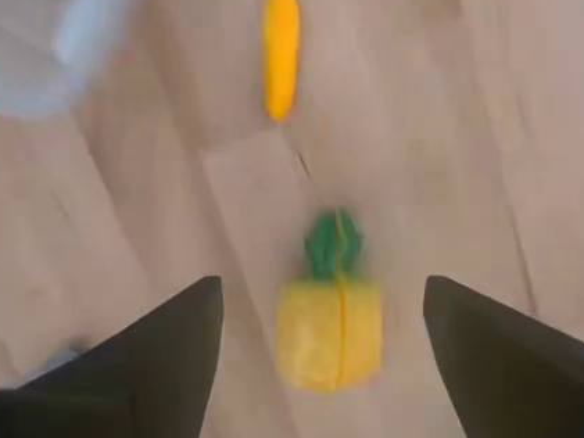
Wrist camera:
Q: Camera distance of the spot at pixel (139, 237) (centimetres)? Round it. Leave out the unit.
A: 22
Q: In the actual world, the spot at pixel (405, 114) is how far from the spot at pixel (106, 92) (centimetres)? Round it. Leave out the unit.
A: 14
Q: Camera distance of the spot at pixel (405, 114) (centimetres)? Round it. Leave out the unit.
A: 20
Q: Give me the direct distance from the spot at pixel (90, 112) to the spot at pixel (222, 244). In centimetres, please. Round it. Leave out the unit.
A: 9
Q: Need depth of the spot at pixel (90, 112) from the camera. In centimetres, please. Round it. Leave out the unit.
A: 21
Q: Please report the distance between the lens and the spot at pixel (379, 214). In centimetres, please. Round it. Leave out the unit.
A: 21
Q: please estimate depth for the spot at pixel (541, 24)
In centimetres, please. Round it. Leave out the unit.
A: 19
